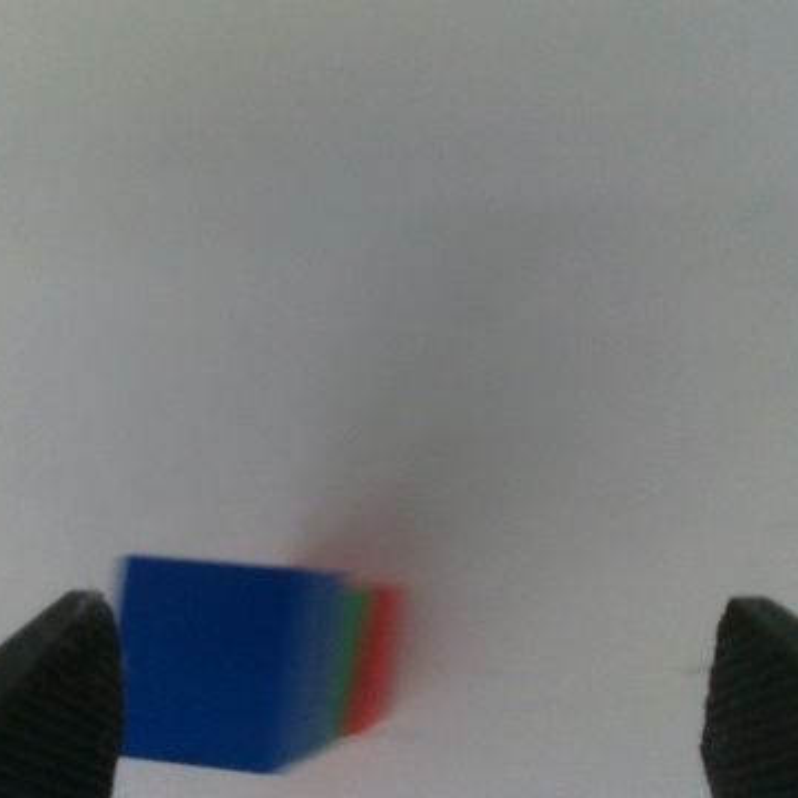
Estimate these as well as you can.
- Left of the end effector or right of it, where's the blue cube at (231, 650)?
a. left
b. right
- a. left
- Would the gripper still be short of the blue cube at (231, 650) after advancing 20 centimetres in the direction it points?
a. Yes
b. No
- b. No
